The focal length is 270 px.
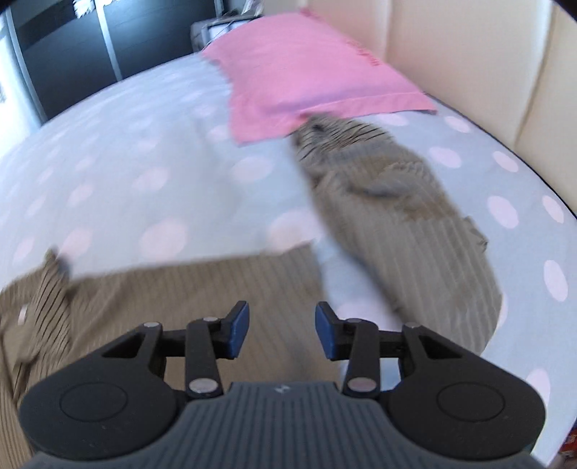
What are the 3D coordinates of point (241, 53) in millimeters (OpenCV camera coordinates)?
(-122, -539, 629)

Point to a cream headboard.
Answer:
(469, 72)

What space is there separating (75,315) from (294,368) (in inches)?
11.06

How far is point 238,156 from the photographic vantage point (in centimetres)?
45.0

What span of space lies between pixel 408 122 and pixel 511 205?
287 millimetres

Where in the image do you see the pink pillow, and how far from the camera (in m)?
(307,72), 0.497 m

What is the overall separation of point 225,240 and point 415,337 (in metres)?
0.287

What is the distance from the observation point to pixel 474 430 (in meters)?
0.035

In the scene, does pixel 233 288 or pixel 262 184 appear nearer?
pixel 233 288

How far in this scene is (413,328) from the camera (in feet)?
0.277

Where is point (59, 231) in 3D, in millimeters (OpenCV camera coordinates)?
(-415, -19, 371)

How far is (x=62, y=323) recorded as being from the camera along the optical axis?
251mm

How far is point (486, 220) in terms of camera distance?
32.9 centimetres

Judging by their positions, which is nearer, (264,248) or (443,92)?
(264,248)

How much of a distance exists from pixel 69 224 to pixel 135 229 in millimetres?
175

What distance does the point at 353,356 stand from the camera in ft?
0.226

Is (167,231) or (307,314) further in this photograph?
(167,231)

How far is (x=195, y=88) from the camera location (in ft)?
2.334

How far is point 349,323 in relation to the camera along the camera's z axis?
0.093 m
